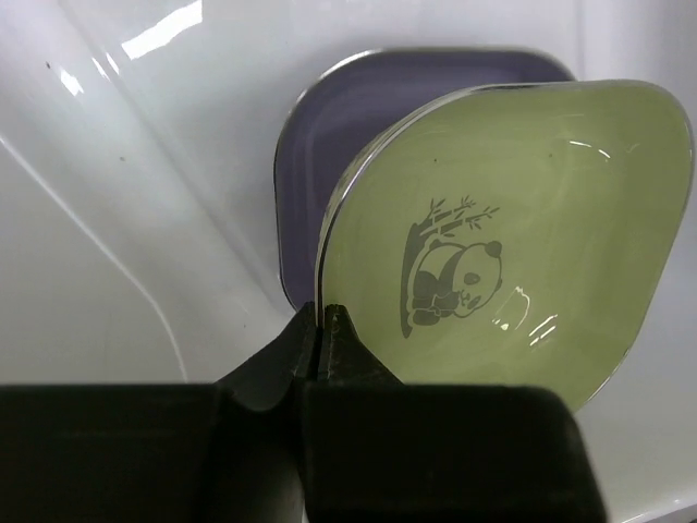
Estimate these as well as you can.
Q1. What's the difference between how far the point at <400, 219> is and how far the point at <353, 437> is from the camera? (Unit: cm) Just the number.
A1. 13.1

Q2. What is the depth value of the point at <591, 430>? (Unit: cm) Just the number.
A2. 40.2

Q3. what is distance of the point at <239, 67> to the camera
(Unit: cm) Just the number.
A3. 18.0

